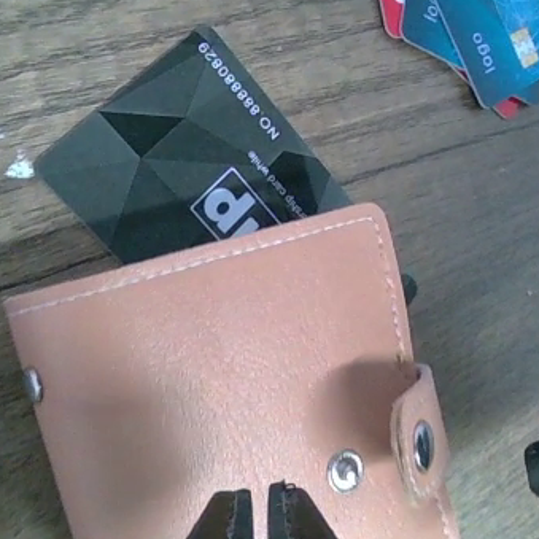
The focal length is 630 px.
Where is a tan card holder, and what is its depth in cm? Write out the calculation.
Pixel: (245, 361)
Edges: (68, 522), (441, 421)
Apparent size = √((441 − 68)² + (522 − 421)²) = 386 px
Physical size ≈ 7.8 cm
Depth = focal length × physical size ÷ apparent size = 630 × 7.8 ÷ 386 = 12.7 cm
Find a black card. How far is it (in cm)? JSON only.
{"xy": [190, 159], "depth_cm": 13.9}
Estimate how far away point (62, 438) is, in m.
0.112
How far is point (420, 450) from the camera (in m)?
0.124
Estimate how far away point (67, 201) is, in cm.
12.7
